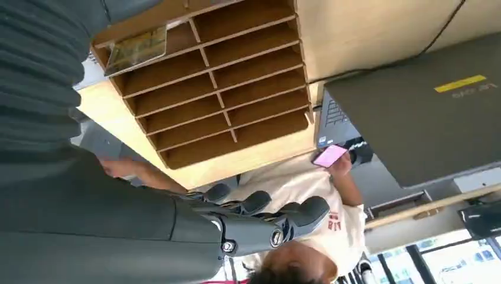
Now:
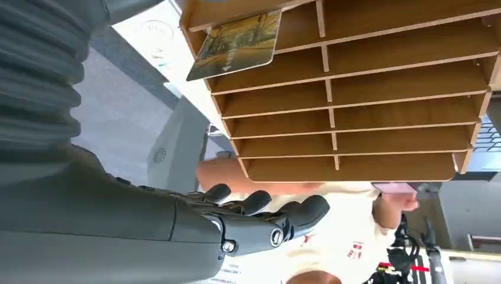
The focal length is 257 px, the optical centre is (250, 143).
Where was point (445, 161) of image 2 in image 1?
[301, 117]
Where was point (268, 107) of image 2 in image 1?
[172, 101]
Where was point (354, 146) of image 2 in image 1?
[241, 119]
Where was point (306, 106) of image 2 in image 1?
[200, 94]
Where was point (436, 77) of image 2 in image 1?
[275, 61]
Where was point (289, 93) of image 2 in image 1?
[186, 88]
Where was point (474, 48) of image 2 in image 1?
[286, 39]
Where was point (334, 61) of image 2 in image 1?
[211, 59]
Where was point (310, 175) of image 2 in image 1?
[215, 153]
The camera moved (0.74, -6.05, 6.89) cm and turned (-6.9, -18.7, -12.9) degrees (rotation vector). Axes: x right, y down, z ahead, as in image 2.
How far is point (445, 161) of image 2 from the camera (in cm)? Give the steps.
Same point in image 1: (301, 117)
Lens distortion: small
Without the rotation = (301, 117) rotated by (6.9, 18.7, 12.9) degrees = (409, 104)
Disparity in y = 104 - 161 = -57 px
Pixels from centre = 104 - 143 = -39 px
Depth = (focal length · move down - pixels from centre · move ahead) / disparity = (257 · (-6.05) - (-39) · 6.89) / (-57) = (-1554.85 - (-268.71)) / (-57) = -1286.14 / (-57) = 22.6 cm
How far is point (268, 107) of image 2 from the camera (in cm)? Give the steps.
Same point in image 1: (172, 101)
Lens distortion: small
Without the rotation = (172, 101) rotated by (6.9, 18.7, 12.9) degrees = (271, 64)
Disparity in y = 64 - 107 = -43 px
Pixels from centre = 64 - 143 = -79 px
Depth = (focal length · move down - pixels from centre · move ahead) / disparity = (257 · (-6.05) - (-79) · 6.89) / (-43) = (-1554.85 - (-544.31)) / (-43) = -1010.54 / (-43) = 23.5 cm
